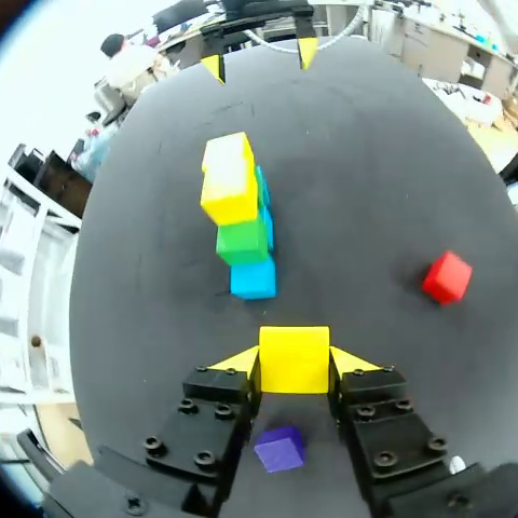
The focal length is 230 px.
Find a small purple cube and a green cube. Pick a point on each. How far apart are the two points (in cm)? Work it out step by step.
Small purple cube: at (280, 450), depth ≈ 12.8 cm
Green cube: at (242, 242), depth ≈ 14.9 cm
Gap in the image plane ≈ 15.7 cm
Depth gap = 14.9 - 12.8 = 2.1 cm
Distance = sqrt(gap in the image plane^2 + depth gap^2) = sqrt(15.7^2 + 2.1^2) = 15.8 cm
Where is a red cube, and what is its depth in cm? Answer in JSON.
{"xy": [446, 283], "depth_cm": 15.3}
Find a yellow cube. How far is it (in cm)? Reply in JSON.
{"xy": [230, 183], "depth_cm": 12.9}
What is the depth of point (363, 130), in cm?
24.9
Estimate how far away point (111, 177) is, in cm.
29.1
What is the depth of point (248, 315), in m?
0.193
